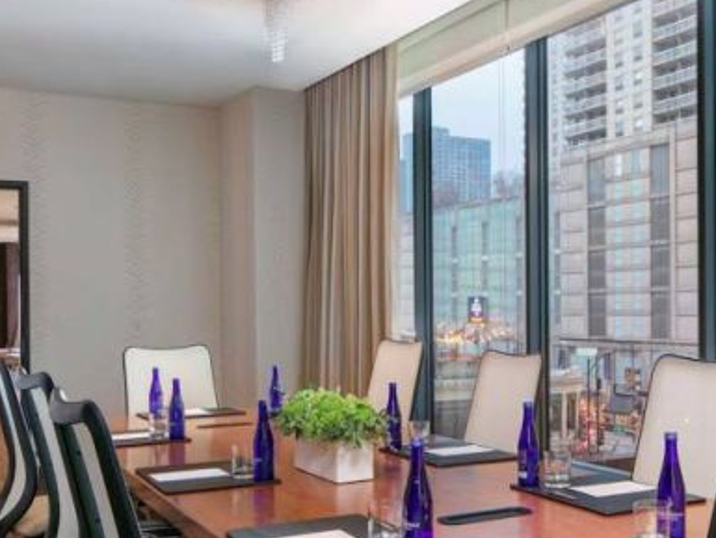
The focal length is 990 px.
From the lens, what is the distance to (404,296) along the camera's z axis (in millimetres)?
5794

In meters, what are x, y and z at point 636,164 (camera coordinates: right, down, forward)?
(1.16, -0.44, 4.05)

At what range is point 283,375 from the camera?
6614 mm

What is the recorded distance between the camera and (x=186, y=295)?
23.6ft

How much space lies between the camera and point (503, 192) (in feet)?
16.5

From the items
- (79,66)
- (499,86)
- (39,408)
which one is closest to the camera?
(39,408)

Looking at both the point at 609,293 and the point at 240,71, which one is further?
the point at 240,71

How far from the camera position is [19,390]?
278 cm

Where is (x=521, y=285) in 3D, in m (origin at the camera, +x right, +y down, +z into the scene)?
(0.80, 0.08, 4.80)

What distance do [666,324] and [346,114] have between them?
2.81m

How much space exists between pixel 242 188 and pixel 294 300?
84 centimetres

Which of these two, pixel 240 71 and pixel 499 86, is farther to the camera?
pixel 240 71

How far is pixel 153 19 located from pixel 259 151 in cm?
166

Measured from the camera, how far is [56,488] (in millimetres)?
2544

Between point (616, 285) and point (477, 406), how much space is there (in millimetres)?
888

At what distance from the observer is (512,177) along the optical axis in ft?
16.2

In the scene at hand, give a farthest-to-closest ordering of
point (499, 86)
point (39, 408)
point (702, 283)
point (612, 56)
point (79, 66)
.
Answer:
point (79, 66) > point (499, 86) > point (612, 56) > point (702, 283) > point (39, 408)

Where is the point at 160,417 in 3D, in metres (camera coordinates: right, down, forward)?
(-0.71, 0.54, 3.71)

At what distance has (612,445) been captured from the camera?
13.9 ft

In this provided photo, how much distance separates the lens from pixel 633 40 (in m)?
4.12

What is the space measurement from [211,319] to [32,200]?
4.57 feet

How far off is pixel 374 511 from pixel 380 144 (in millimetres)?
3971

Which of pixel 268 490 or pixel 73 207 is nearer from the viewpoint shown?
pixel 268 490
